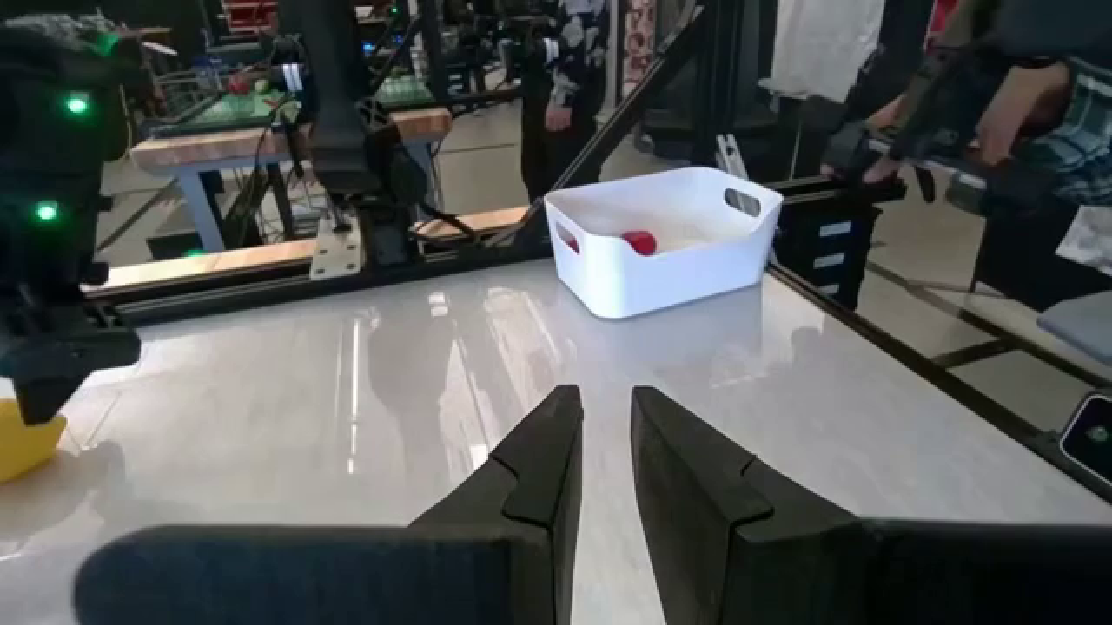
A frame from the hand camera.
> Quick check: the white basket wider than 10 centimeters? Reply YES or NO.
YES
